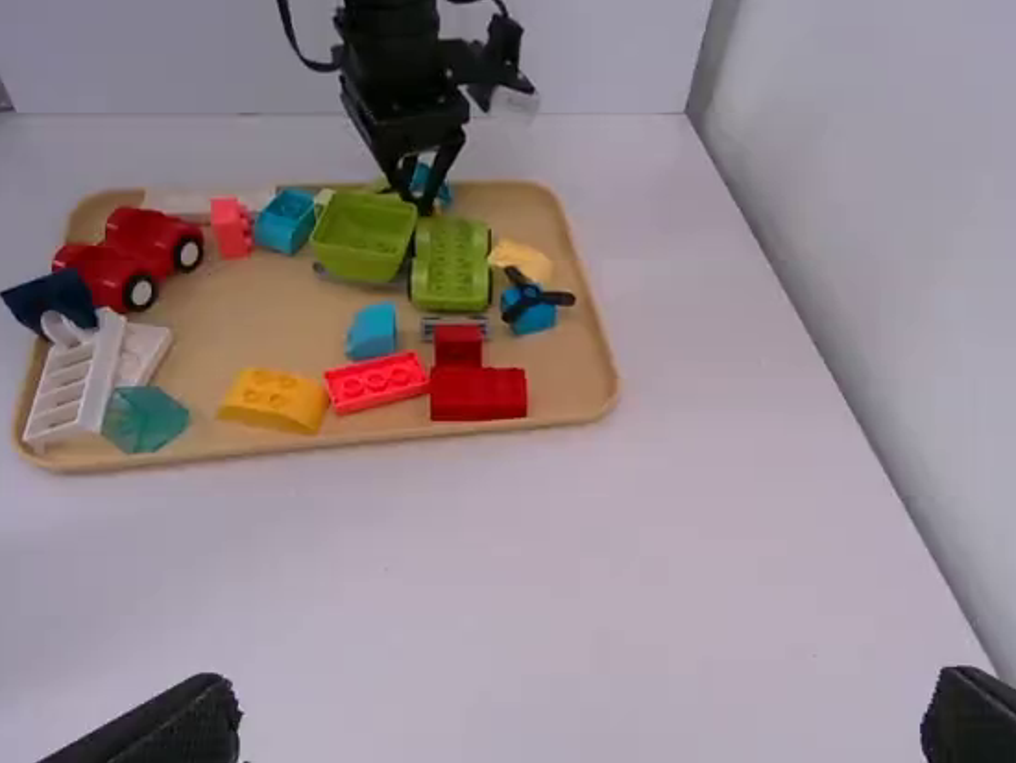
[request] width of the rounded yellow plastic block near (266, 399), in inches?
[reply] approx. 1.4 in
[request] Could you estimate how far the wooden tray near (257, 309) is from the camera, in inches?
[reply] approx. 20.6 in
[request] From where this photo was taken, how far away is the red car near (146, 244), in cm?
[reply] approx. 50.9 cm
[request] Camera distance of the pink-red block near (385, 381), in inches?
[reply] approx. 19.0 in
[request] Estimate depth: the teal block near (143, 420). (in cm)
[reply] approx. 43.7 cm
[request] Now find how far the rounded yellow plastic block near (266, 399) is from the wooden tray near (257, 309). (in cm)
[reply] approx. 10.8 cm
